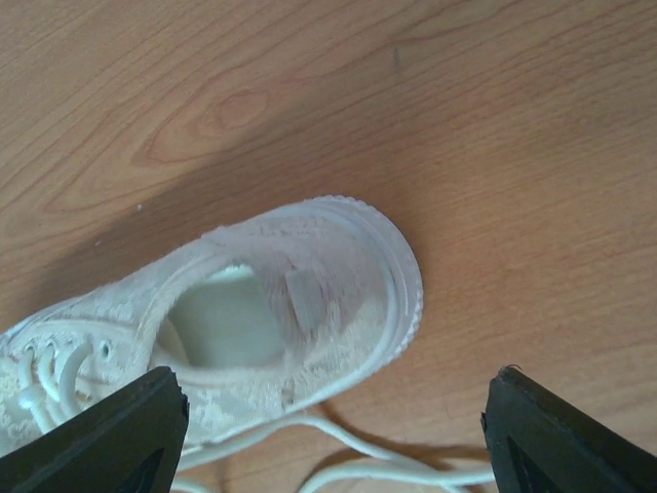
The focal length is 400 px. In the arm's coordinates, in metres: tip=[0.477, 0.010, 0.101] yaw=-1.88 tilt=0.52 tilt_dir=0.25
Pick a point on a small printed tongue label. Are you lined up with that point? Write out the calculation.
Small printed tongue label: pixel (304, 288)
Going straight down, the gripper lands at: (367, 349)
Error right in the picture ~ -0.013 m
Error up in the picture ~ 0.022 m
Picture right, in the arm's axes = (cos(yaw), sin(yaw)) = (cos(-1.88), sin(-1.88)) = (-0.304, -0.953)
Picture up, in the arm's axes = (-sin(yaw), cos(yaw)) = (0.953, -0.304)
Move = error right * picture right + error up * picture up = -0.013 * (-0.304, -0.953) + 0.022 * (0.953, -0.304) = (0.025, 0.006) m
Goal = tip + move = (0.477, 0.010) + (0.025, 0.006) = (0.502, 0.016) m
Distance to move = sqrt(0.025**2 + 0.006**2) = 0.026 m
Lined up (within 0.02 m)? 0.026 >= 0.02, so no
